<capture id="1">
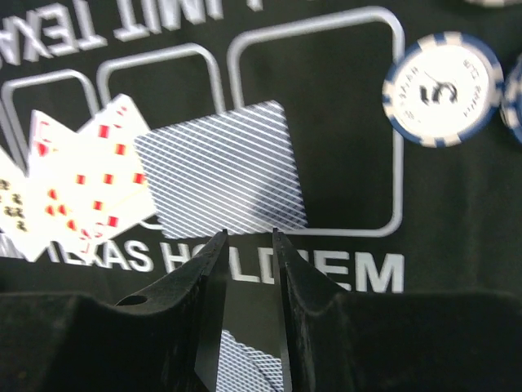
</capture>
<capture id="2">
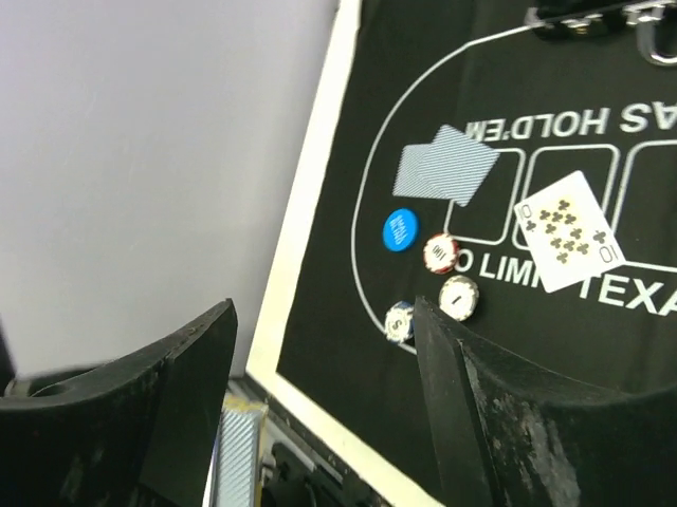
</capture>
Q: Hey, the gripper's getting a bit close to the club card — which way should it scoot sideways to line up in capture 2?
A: Right.
